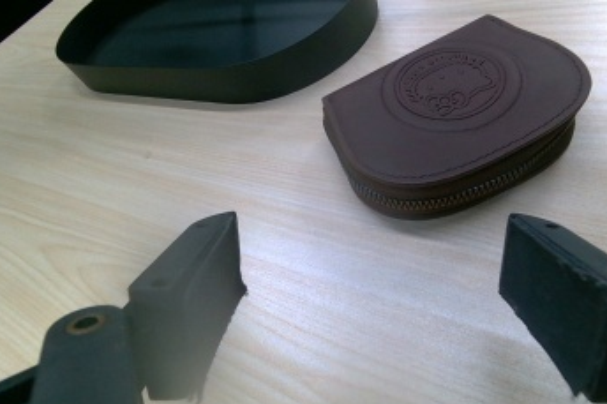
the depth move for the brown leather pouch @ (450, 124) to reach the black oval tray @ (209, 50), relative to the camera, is farther
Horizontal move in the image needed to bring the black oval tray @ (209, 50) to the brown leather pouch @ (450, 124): right.
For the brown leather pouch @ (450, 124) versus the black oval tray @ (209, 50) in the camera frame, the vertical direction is down.
